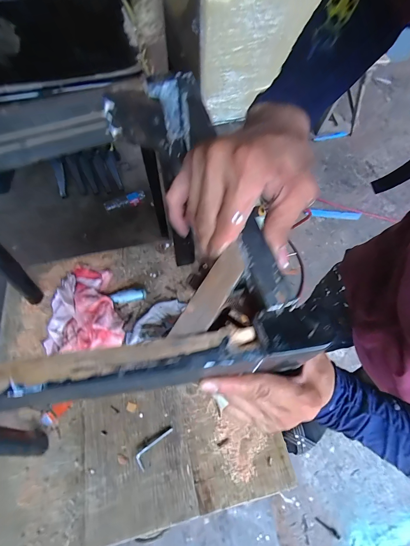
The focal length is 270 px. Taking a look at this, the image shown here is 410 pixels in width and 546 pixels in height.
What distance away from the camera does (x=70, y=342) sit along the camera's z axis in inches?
22.55

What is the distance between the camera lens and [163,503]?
46.2 centimetres

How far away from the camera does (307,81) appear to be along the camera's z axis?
9.31 inches

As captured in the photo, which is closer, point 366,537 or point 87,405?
point 87,405

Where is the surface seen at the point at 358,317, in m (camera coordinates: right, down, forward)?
(0.289, 0.083, 0.504)

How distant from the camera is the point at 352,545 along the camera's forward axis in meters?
0.885

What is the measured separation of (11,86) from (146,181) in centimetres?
88.7

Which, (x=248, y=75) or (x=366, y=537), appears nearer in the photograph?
(x=366, y=537)

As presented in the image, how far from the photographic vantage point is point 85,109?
373 millimetres

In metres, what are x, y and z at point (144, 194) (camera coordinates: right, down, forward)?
(-0.333, -0.432, 1.480)

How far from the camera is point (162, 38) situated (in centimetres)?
66.5

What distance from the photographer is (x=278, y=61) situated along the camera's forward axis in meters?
1.563

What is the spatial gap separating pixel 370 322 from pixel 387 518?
93.6 cm

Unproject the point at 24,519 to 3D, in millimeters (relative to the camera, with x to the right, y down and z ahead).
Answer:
(-303, 414, 451)

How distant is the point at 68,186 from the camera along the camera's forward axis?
157.7 cm

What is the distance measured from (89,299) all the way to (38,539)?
41.8 cm

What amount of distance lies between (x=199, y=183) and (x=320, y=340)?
0.478 ft

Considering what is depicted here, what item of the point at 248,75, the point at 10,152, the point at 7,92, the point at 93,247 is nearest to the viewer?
the point at 10,152

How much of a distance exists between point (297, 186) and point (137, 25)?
0.716m

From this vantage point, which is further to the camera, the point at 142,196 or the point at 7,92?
the point at 142,196

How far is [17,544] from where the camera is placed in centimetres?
43.4

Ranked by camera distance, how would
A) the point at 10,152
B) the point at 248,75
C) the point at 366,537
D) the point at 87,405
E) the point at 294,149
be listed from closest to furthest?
1. the point at 294,149
2. the point at 10,152
3. the point at 87,405
4. the point at 366,537
5. the point at 248,75

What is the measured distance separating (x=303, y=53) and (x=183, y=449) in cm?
60.4
